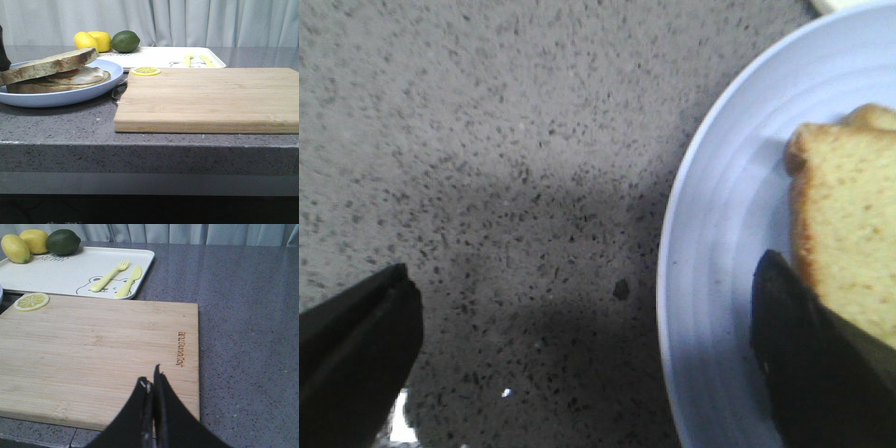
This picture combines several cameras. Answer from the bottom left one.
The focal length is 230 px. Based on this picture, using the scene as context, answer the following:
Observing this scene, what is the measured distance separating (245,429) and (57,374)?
222 mm

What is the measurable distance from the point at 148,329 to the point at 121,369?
87mm

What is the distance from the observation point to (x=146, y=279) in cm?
52.8

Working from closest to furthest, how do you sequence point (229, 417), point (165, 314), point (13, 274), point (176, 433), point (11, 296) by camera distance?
1. point (176, 433)
2. point (229, 417)
3. point (165, 314)
4. point (11, 296)
5. point (13, 274)

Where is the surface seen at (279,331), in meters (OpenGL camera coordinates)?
(0.208, -0.001, -0.366)

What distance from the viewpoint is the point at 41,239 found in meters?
0.630

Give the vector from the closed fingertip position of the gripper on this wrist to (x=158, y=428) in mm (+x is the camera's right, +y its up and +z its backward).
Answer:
(1, -6, 28)

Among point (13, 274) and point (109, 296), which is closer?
point (109, 296)

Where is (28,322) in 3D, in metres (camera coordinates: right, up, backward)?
(-0.192, 0.014, -0.373)

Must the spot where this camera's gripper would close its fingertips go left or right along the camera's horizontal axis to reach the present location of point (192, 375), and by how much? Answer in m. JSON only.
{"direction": "right", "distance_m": 0.051}

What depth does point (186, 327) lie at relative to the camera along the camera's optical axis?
1.149 ft

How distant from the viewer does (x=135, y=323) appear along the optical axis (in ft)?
1.186

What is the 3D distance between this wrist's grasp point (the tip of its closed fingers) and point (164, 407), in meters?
0.034

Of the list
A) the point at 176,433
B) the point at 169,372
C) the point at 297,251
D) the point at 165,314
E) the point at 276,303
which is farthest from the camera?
the point at 297,251

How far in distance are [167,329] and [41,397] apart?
18.9cm

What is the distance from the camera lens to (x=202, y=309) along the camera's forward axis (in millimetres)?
421

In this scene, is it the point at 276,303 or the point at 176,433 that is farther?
the point at 276,303

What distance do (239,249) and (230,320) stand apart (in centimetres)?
37.1

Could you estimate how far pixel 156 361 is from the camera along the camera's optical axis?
0.971 feet

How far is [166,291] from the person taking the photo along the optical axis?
47.7 centimetres

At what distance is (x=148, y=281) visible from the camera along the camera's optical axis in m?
0.517

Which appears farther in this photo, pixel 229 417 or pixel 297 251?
pixel 297 251

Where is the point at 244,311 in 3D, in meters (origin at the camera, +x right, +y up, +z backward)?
(0.171, 0.033, -0.411)

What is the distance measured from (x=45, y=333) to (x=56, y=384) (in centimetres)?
10.8

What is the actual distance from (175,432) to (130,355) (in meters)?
0.240

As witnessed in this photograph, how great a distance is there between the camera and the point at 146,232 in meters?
0.718

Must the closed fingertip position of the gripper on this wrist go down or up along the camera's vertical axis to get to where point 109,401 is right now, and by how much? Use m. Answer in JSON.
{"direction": "down", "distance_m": 0.045}
